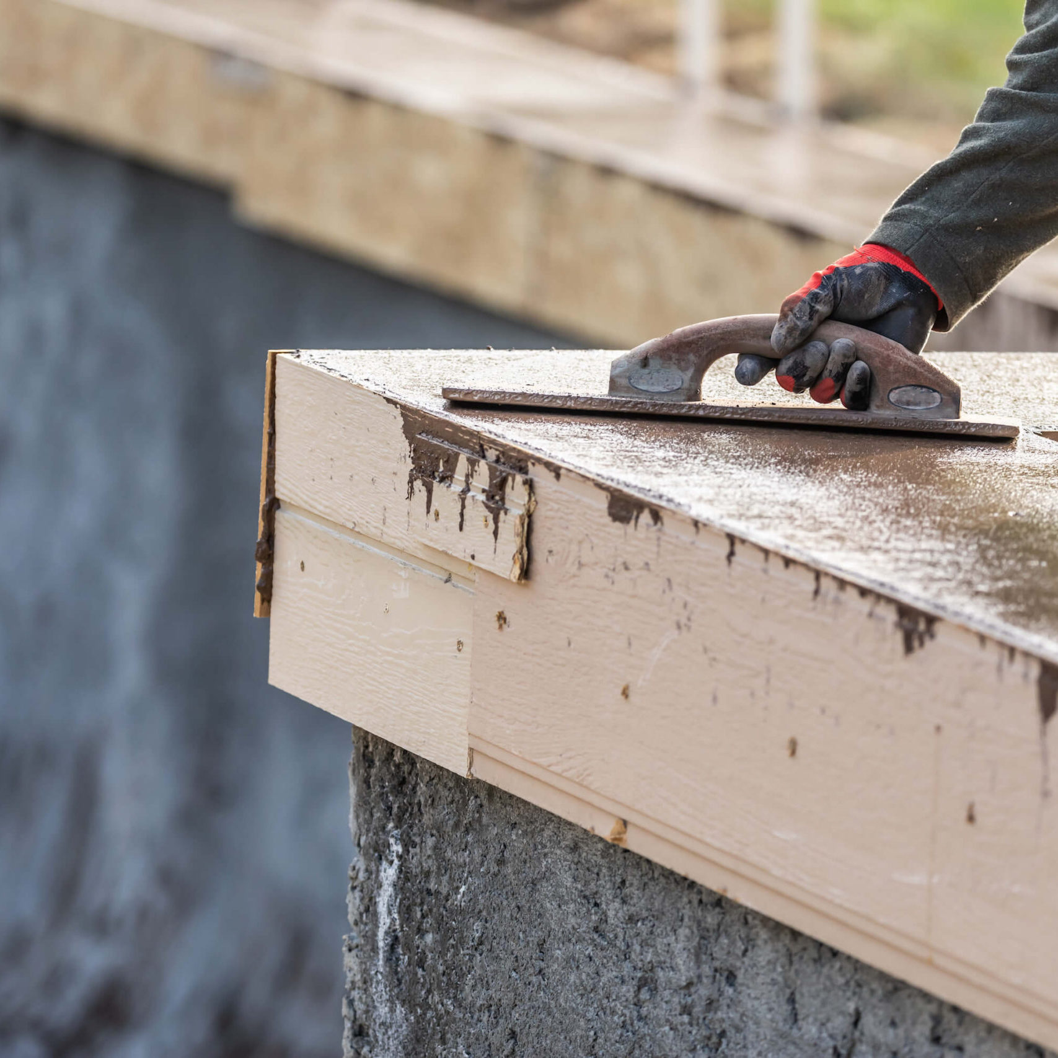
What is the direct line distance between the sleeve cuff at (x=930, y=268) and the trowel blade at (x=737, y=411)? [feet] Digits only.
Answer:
0.5
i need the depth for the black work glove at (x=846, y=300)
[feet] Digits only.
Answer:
5.4
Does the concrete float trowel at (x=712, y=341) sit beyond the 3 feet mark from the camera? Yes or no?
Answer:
yes
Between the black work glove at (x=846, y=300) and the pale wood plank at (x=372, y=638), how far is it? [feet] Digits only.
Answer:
1.3
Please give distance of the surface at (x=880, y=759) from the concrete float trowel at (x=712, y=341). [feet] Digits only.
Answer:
1.5
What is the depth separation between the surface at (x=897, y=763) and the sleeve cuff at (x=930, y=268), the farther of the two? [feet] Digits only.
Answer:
1.2
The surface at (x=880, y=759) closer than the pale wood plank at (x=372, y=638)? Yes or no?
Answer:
yes
